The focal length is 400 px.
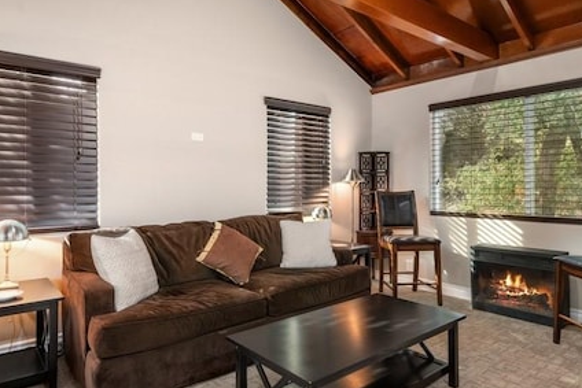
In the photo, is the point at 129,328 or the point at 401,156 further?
the point at 401,156

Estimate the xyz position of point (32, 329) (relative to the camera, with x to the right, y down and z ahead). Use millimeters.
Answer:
(-1808, 947, 2779)

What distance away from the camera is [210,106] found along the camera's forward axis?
3648 millimetres

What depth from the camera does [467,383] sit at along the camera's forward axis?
245cm

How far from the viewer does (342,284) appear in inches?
131

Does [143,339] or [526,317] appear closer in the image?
[143,339]

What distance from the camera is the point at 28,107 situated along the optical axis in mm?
2707

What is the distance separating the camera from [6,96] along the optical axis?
2.62 meters

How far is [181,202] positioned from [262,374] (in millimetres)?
1879

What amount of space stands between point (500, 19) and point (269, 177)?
8.59ft

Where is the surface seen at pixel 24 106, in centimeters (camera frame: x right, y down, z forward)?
(-182, -60, 269)

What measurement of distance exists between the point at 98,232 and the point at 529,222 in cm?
373

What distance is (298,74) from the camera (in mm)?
4377

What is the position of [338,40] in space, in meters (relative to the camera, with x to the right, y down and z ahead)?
(0.54, -1.78, 4.68)

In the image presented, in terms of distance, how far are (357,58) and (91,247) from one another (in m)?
3.72

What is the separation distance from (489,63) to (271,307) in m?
3.24

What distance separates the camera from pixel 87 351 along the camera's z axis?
218cm

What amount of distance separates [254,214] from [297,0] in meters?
2.34

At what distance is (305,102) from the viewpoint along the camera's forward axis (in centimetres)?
444

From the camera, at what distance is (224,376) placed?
254 cm

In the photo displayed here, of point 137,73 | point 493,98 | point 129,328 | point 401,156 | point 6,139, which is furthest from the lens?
point 401,156

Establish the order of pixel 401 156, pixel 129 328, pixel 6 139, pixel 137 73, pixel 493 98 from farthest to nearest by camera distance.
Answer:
pixel 401 156, pixel 493 98, pixel 137 73, pixel 6 139, pixel 129 328
